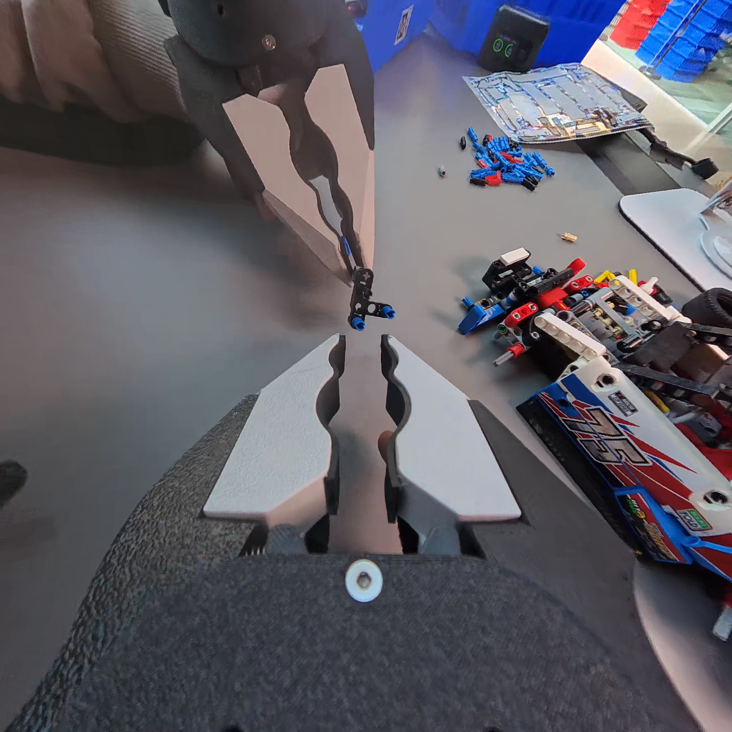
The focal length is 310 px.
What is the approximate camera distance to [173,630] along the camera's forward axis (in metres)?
0.044

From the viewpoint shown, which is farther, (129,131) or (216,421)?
(129,131)

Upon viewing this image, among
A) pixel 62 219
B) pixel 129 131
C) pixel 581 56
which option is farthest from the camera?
pixel 581 56

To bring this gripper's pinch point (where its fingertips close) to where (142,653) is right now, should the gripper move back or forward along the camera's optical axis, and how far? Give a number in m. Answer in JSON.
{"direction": "back", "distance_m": 0.111}

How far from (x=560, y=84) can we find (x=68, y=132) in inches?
21.74

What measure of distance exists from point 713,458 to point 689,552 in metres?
0.045

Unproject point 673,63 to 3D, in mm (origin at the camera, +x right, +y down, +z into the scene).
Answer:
(3162, -3111, 3154)

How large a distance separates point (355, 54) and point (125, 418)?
21.1cm

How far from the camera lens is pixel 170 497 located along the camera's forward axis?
0.066 metres

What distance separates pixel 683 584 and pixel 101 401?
30.8cm

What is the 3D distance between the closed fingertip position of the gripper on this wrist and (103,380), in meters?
0.133

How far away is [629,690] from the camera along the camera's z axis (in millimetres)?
39

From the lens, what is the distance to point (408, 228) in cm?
25.2

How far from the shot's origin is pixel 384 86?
363 millimetres

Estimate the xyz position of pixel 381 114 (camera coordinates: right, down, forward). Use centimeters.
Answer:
(1.7, -27.2, 33.2)

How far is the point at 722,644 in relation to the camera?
14.9 cm

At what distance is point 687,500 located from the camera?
141 millimetres

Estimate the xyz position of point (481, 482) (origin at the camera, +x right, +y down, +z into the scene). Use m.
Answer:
(0.026, 0.026, 0.069)

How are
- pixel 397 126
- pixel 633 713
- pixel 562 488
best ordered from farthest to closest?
pixel 397 126 → pixel 562 488 → pixel 633 713

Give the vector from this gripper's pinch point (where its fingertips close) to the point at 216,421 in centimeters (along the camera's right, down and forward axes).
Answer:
(-7.5, 4.3, 0.2)

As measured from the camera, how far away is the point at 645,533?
0.509ft

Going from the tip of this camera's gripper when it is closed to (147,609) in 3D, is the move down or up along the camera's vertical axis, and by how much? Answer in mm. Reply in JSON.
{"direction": "down", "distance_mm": 53}

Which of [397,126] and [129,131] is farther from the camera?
[397,126]

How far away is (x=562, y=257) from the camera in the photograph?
27.2 centimetres

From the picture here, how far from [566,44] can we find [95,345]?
2.550 ft

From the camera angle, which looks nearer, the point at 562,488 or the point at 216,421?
the point at 562,488

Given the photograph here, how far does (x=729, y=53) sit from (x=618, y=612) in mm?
7028
